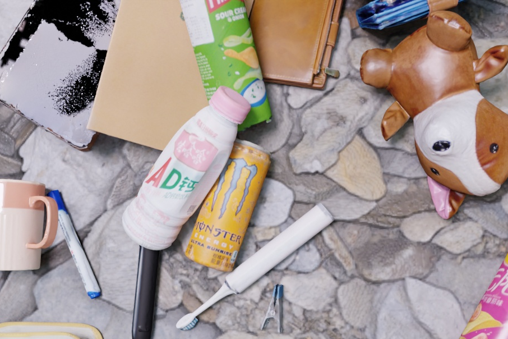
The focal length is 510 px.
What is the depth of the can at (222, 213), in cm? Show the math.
Opposite edges: (251, 142), (207, 266)
Real size across the line of sight ~ 15.1 cm
Size in pixels = sqrt((251 - 207)**2 + (266 - 142)**2) = 132 px
Depth = focal length * real size / size in pixels = 510 * 15.1 / 132 = 58.3 cm
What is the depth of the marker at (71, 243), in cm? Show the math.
Opposite edges: (52, 190), (96, 297)
Real size across the line of sight ~ 14.5 cm
Size in pixels = sqrt((96 - 52)**2 + (297 - 190)**2) = 116 px
Depth = focal length * real size / size in pixels = 510 * 14.5 / 116 = 63.8 cm
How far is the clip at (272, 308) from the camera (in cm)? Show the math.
Opposite edges: (278, 283), (278, 332)
Real size across the line of sight ~ 5.5 cm
Size in pixels = 332 - 283 = 49 px
Depth = focal length * real size / size in pixels = 510 * 5.5 / 49 = 57.2 cm
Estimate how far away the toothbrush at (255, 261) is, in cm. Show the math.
Opposite edges: (177, 328), (327, 210)
Real size across the line of sight ~ 21.9 cm
Size in pixels = sqrt((327 - 177)**2 + (328 - 210)**2) = 191 px
Depth = focal length * real size / size in pixels = 510 * 21.9 / 191 = 58.5 cm
